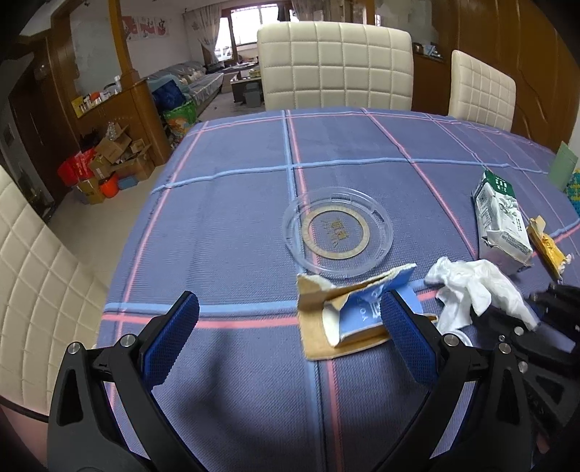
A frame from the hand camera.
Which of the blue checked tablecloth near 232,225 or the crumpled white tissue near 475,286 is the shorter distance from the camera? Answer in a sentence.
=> Of the blue checked tablecloth near 232,225 and the crumpled white tissue near 475,286, the shallower in depth is the crumpled white tissue.
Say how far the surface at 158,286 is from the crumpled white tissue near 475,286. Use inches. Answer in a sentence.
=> From the surface at 158,286 to the crumpled white tissue near 475,286 it is 9.0 in.
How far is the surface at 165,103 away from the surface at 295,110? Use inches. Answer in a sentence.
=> The actual distance between the surface at 165,103 and the surface at 295,110 is close to 89.9 in.
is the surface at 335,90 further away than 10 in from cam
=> yes
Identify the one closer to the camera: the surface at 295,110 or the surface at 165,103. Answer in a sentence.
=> Of the surface at 295,110 and the surface at 165,103, the shallower in depth is the surface at 295,110.
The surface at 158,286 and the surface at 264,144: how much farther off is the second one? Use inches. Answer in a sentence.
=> The distance from the camera to the surface at 264,144 exceeds that to the surface at 158,286 by 5.1 in.
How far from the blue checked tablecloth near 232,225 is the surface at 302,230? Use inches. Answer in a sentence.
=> From the surface at 302,230 to the blue checked tablecloth near 232,225 it is 2.4 in.
